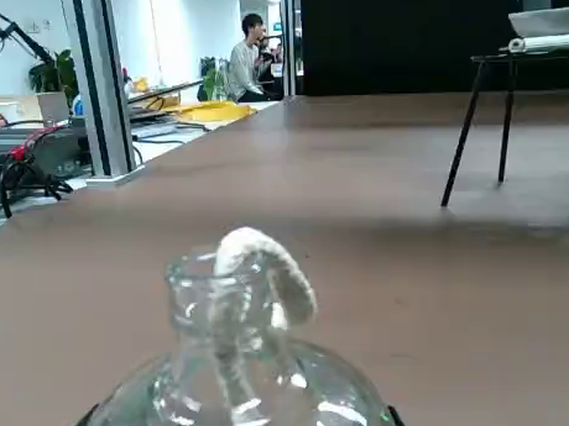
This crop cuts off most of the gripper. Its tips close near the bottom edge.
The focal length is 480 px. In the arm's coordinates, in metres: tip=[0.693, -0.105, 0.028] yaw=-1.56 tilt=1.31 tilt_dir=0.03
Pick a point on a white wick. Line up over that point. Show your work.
White wick: at (293, 288)
Spot straight below the gripper: (247, 415)
Error right in the picture ~ 0.018 m
Error up in the picture ~ -0.004 m
Picture right, in the arm's axes = (cos(yaw), sin(yaw)) = (cos(-1.56), sin(-1.56)) = (0.011, -1.000)
Picture up, in the arm's axes = (-sin(yaw), cos(yaw)) = (1.000, 0.011)
Move = error right * picture right + error up * picture up = 0.018 * (0.011, -1.000) + (-0.004) * (1.000, 0.011) = (-0.004, -0.018) m
Target = tip + move = (0.693, -0.105) + (-0.004, -0.018) = (0.689, -0.123) m
Length of the move = sqrt((-0.004)**2 + (-0.018)**2) = 0.018 m
Lined up before the move (within 0.02 m)? 0.018 < 0.02, so yes
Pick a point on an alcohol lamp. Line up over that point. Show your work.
Alcohol lamp: at (240, 420)
Spot straight below the gripper: (247, 415)
Error right in the picture ~ 0.005 m
Error up in the picture ~ -0.041 m
Picture right, in the arm's axes = (cos(yaw), sin(yaw)) = (cos(-1.56), sin(-1.56)) = (0.011, -1.000)
Picture up, in the arm's axes = (-sin(yaw), cos(yaw)) = (1.000, 0.011)
Move = error right * picture right + error up * picture up = 0.005 * (0.011, -1.000) + (-0.041) * (1.000, 0.011) = (-0.041, -0.005) m
Target = tip + move = (0.693, -0.105) + (-0.041, -0.005) = (0.652, -0.110) m
Length of the move = sqrt((-0.041)**2 + (-0.005)**2) = 0.041 m
Lined up before the move (within 0.02 m)? 0.041 >= 0.02, so no
